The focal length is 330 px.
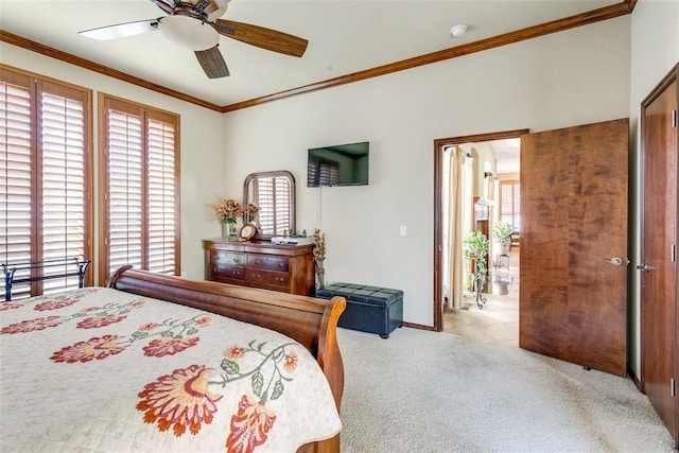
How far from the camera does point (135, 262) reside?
13.1 ft

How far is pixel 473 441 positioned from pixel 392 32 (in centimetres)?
326

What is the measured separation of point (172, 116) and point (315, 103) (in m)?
1.96

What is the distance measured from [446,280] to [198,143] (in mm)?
4045

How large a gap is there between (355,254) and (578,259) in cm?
223

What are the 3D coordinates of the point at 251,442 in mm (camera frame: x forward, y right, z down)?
(1050, -281, 696)

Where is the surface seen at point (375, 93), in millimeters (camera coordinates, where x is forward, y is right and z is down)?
(3854, 419, -1565)

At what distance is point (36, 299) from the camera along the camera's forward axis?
2006 mm

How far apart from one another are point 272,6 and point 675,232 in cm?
312

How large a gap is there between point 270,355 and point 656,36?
9.97 feet

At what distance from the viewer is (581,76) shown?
2828 mm

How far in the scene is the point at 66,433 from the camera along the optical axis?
0.79m

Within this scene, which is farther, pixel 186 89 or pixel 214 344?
pixel 186 89

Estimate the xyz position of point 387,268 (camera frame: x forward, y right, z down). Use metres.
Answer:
(3.83, 0.57, 0.50)

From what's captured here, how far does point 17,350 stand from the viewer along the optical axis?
1245mm

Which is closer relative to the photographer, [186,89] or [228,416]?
[228,416]

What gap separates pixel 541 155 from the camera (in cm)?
286

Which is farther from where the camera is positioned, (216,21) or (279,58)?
(279,58)

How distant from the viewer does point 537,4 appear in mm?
2641

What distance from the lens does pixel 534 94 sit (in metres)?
3.03

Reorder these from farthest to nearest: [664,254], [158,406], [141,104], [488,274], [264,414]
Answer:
[488,274] → [141,104] → [664,254] → [264,414] → [158,406]

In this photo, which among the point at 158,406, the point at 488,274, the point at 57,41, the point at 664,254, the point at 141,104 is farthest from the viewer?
the point at 488,274

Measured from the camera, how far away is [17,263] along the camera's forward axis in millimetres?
3090
